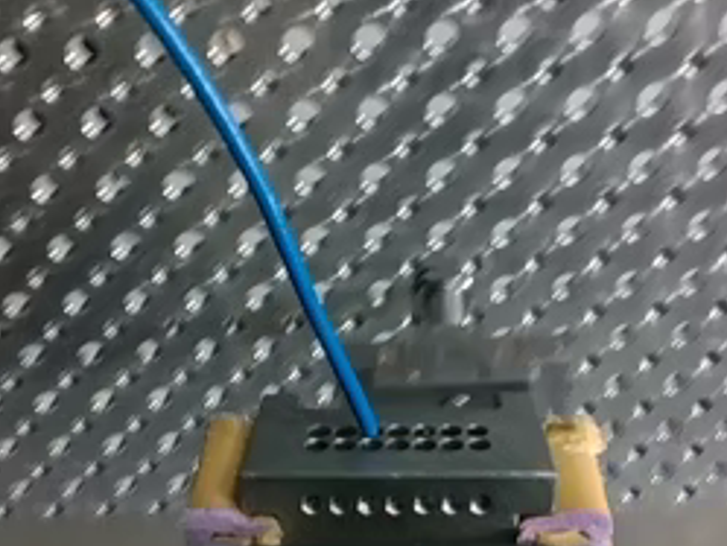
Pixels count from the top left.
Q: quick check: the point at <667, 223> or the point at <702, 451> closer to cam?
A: the point at <667, 223>
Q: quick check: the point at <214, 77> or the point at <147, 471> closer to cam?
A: the point at <214, 77>
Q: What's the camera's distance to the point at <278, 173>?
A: 26.7 cm
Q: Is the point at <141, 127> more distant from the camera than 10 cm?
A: yes
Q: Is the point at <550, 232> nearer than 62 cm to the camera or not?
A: yes
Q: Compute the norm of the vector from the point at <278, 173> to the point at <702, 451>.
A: 18.2 cm
